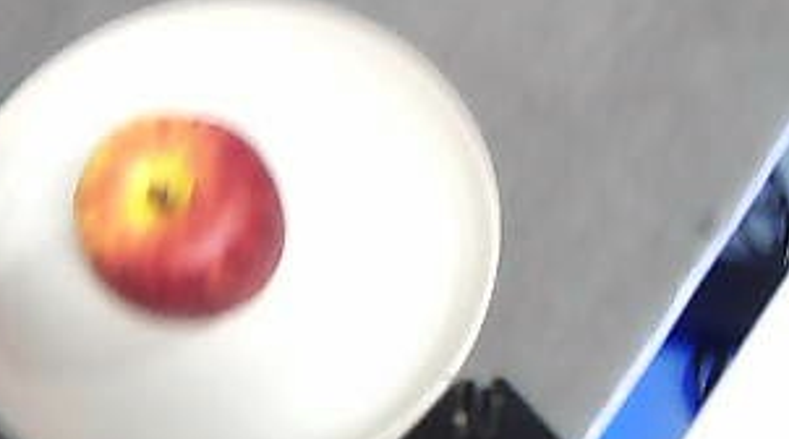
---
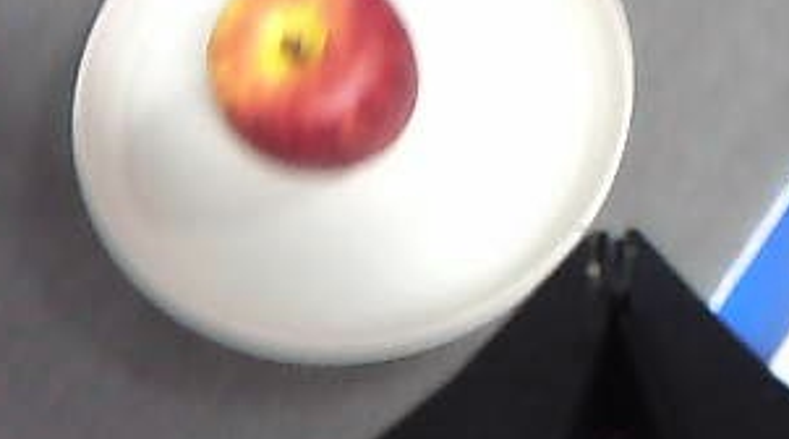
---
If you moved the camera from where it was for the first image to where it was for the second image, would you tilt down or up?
down
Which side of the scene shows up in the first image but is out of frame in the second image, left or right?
right
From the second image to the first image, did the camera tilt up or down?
up
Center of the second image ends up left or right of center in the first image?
left
